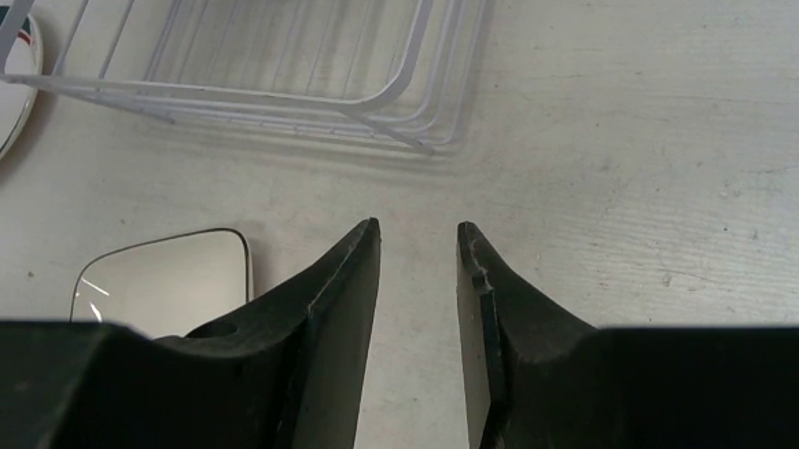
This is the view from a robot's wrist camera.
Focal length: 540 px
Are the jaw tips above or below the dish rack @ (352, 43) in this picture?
below
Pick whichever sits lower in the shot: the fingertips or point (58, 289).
point (58, 289)
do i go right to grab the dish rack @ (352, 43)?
no
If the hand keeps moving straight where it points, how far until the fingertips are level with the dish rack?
approximately 9.3 in
